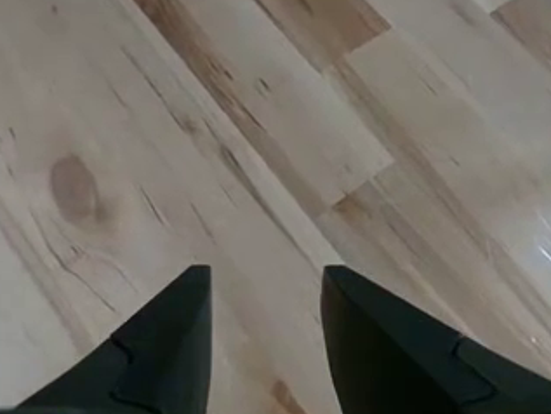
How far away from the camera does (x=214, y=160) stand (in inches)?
8.49

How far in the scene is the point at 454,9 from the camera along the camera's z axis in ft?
0.860

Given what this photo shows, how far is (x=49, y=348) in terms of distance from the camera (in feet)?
0.595

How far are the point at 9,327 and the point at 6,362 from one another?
0.037 ft

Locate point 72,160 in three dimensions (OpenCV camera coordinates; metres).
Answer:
(-0.077, -0.017, 0.206)

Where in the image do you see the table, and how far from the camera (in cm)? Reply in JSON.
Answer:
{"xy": [2, 138], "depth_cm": 20.5}

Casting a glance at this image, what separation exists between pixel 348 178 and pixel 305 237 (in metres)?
0.031

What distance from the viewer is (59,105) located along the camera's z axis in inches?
8.43

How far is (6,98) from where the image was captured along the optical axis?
0.693 feet

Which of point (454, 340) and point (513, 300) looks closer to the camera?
point (454, 340)

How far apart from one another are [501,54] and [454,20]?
0.084ft

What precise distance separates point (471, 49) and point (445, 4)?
1.01 inches

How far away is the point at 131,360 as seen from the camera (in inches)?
2.63

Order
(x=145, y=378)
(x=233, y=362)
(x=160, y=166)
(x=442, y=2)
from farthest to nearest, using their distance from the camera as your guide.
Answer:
(x=442, y=2) > (x=160, y=166) > (x=233, y=362) > (x=145, y=378)

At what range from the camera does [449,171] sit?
0.755 feet

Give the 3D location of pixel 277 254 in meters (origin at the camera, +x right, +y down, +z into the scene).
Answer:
(0.000, 0.017, 0.206)

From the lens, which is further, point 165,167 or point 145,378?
point 165,167

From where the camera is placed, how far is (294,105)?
0.230 metres
